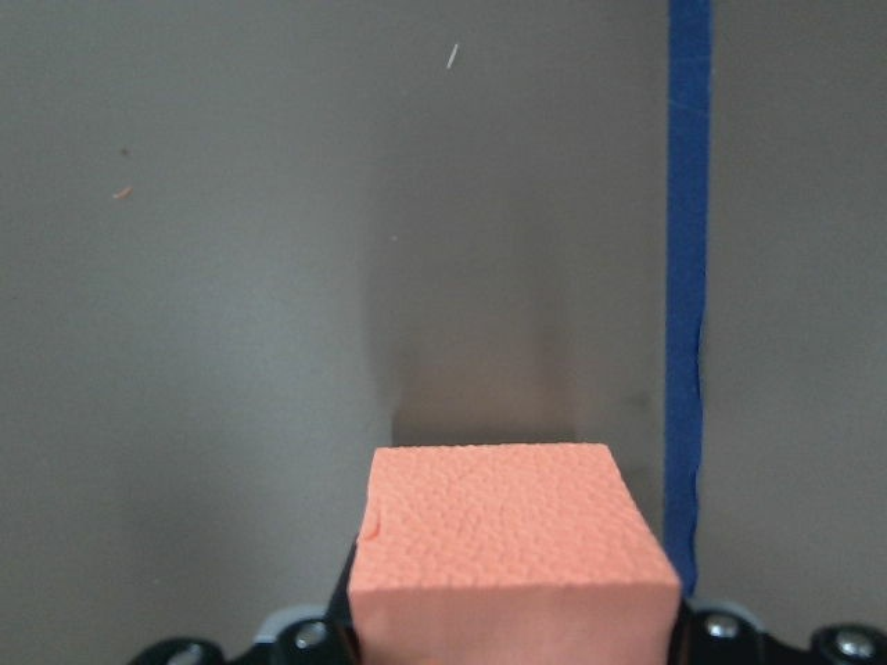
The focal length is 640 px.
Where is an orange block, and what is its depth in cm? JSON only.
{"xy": [516, 554], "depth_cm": 11.8}
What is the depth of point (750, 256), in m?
0.160
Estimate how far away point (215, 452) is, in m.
0.177
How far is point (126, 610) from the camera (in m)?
0.189
